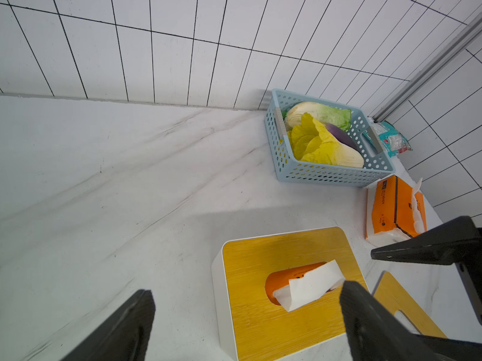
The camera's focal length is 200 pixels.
How much does the white tissue sheet measure along its longest side? Tell me briefly. Answer: About 7.8 centimeters, I think.
Tell me the distance between the tissue box at <262, 332> and the white tissue sheet at <320, 280>. Tell me briefly. Answer: 8.7 centimeters or so.
What's the range from the camera to the tissue box? Tell me briefly. Answer: Depth: 22.9 centimeters.
